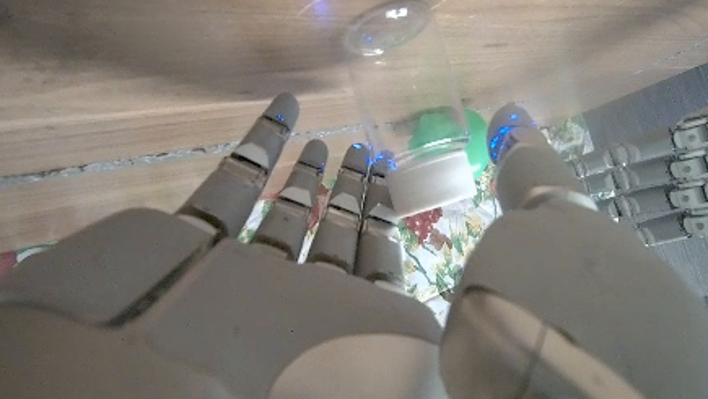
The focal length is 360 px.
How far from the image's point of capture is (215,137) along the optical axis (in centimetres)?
24.0

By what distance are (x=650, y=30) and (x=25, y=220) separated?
52.2 centimetres

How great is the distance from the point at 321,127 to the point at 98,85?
15.7 centimetres

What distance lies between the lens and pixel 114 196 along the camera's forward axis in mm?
314

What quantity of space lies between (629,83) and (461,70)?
1.474 ft

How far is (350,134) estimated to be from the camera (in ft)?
1.07

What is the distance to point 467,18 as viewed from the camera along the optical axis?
171 millimetres

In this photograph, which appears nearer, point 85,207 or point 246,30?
point 246,30

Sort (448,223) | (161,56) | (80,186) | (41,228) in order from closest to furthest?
(161,56) → (80,186) → (41,228) → (448,223)

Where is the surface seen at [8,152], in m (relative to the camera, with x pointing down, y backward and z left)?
(-0.021, -0.183, 0.161)

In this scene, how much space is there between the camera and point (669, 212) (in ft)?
0.84

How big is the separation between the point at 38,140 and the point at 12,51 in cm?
7.9

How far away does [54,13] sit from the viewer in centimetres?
10.5

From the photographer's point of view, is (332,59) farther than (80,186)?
No

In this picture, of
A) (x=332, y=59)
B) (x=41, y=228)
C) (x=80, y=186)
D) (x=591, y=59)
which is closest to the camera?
(x=332, y=59)

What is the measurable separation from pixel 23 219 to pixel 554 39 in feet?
1.36

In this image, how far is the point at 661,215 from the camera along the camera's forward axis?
261 mm

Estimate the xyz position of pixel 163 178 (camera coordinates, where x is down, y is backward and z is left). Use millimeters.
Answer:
(-17, -299, 149)

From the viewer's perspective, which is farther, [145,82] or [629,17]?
[629,17]

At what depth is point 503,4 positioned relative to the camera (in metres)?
0.17

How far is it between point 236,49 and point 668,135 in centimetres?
29.2

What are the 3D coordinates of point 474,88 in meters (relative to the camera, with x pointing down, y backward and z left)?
(-0.088, -0.300, -0.104)

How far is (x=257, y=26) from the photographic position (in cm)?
13.4
